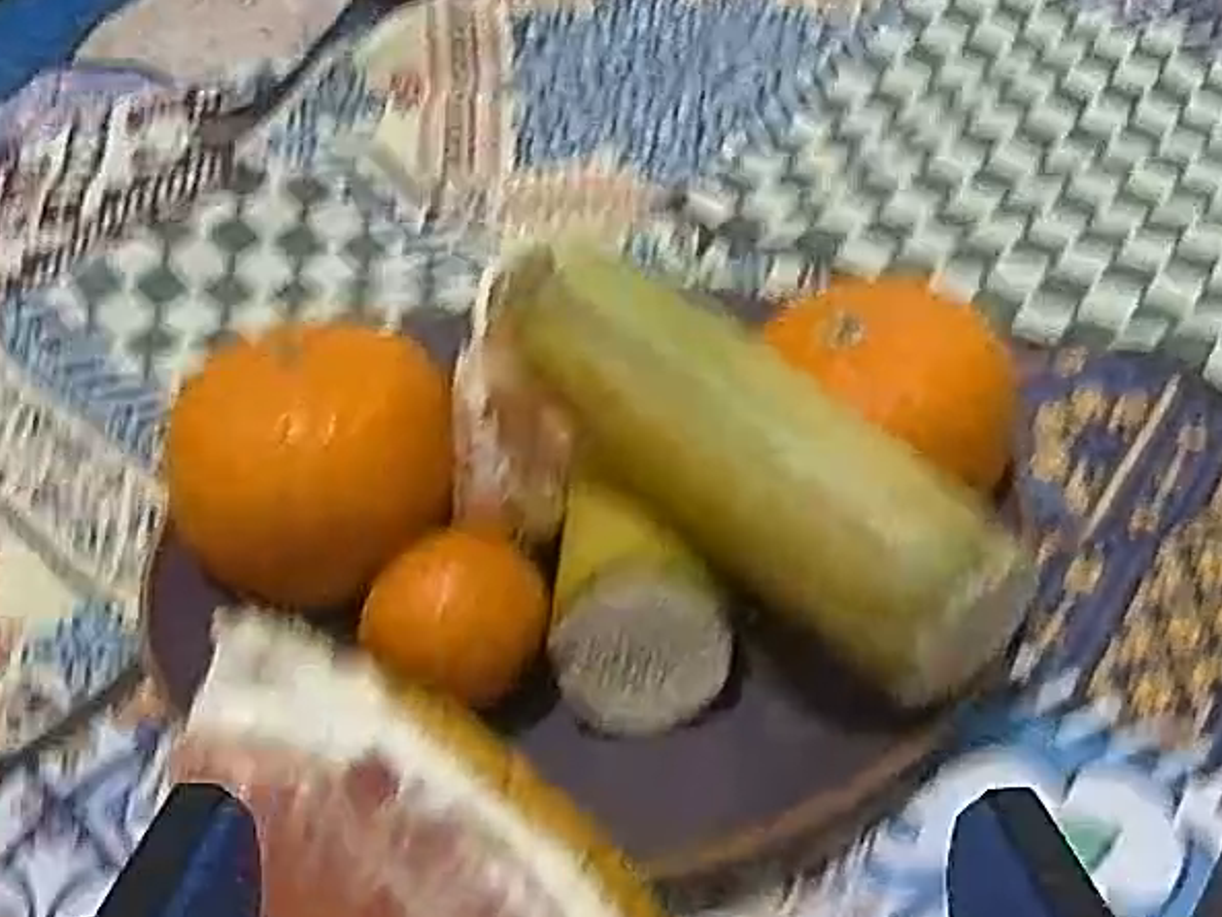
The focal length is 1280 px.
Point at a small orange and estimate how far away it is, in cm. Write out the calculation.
Location: (454, 617)
Edges: (378, 579), (540, 644)
Apparent size = sqrt((540 - 378)^2 + (644 - 579)^2) = 175 px
Physical size ≈ 3.3 cm
Depth = focal length * physical size / apparent size = 1280 * 3.3 / 175 = 24.1 cm
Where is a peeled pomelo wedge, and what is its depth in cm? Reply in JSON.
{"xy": [444, 887], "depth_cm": 17.9}
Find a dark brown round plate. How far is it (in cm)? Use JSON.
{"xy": [798, 749], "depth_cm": 22.6}
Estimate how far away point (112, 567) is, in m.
0.296
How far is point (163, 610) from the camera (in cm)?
26.4
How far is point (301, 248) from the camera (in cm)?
38.8
